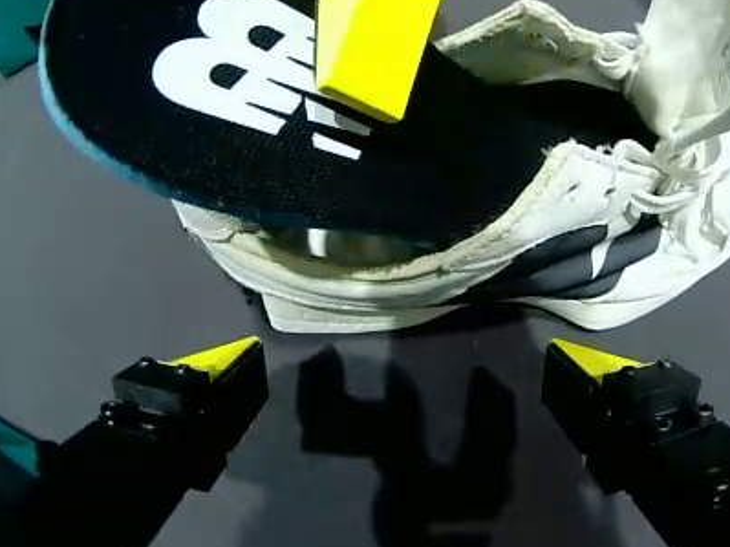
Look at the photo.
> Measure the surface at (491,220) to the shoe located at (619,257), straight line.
The distance is about 0.064 m.
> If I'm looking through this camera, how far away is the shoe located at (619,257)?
Maybe 0.116 m.
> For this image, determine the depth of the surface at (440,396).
Its depth is about 0.174 m.
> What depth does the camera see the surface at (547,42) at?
It's roughly 0.091 m from the lens.
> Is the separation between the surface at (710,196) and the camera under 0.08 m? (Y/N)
N
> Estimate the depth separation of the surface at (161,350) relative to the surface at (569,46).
Roughly 0.105 m farther from the camera.
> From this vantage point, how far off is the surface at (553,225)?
That's 0.089 m.
